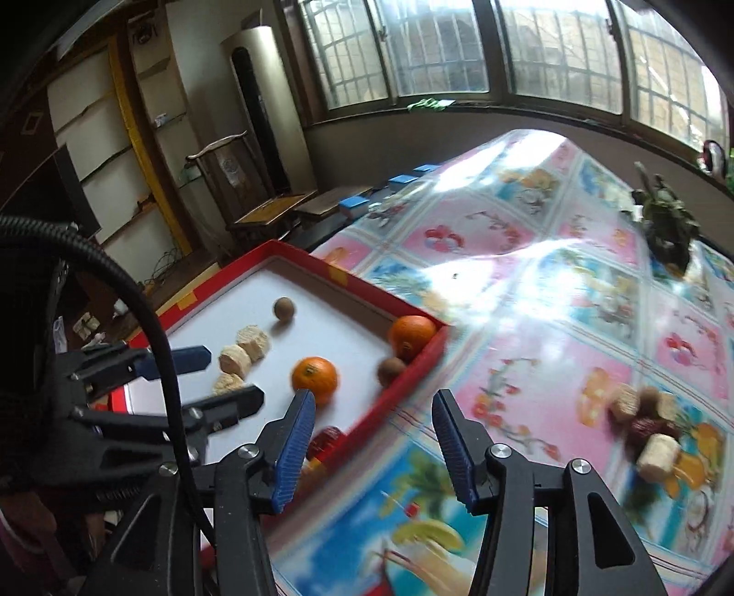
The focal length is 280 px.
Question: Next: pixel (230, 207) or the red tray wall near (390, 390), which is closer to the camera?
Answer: the red tray wall near (390, 390)

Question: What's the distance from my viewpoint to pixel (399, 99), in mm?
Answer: around 1237 mm

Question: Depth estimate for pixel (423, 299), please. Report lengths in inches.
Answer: around 10.3 in

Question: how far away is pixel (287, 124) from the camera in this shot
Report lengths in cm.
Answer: around 144.1 cm

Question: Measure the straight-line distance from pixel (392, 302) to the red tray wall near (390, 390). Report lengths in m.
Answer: around 0.086 m

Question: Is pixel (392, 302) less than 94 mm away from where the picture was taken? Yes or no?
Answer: no

